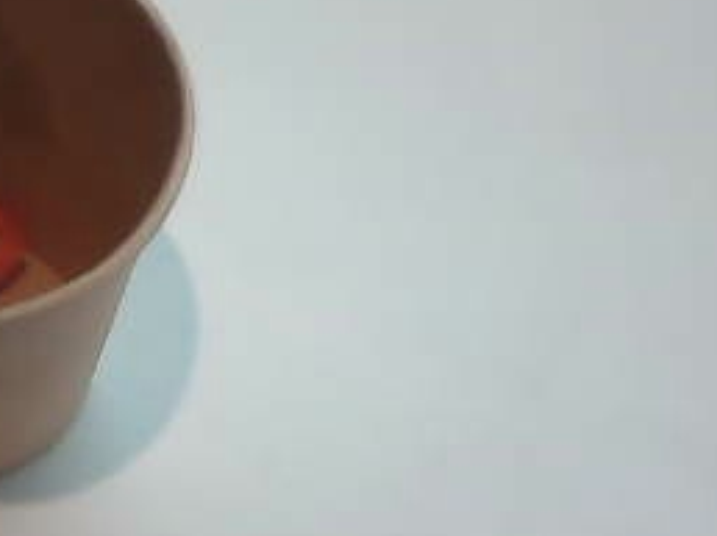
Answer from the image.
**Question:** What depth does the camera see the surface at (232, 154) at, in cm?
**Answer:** 31

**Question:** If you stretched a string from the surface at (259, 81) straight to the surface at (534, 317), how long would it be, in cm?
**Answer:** 9

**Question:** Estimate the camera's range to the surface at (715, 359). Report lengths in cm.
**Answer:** 31

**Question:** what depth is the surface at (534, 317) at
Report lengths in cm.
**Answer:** 30

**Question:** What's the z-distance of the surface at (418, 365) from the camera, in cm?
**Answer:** 29

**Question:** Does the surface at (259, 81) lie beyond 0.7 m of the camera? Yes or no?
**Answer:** no

